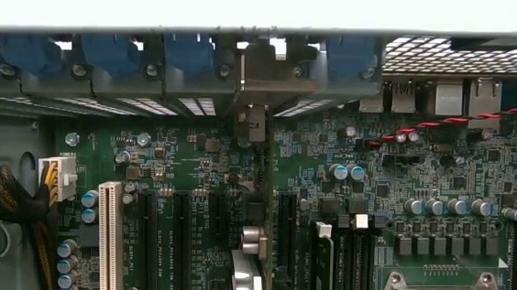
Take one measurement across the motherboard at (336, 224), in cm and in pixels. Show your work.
True size ≈ 27.6 cm
Endpoints: (59, 204), (512, 238)
Size in pixels = √((512 − 59)² + (238 − 204)²) = 454 px
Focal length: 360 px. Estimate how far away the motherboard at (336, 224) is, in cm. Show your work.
Depth = focal length × true size ÷ size in pixels = 360 × 27.6 ÷ 454 = 21.9 cm
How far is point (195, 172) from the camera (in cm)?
21.4
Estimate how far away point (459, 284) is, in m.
0.219
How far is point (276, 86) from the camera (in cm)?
10.2
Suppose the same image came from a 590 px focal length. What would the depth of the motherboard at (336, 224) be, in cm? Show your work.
Depth = focal length × true size ÷ size in pixels = 590 × 27.6 ÷ 454 = 35.9 cm
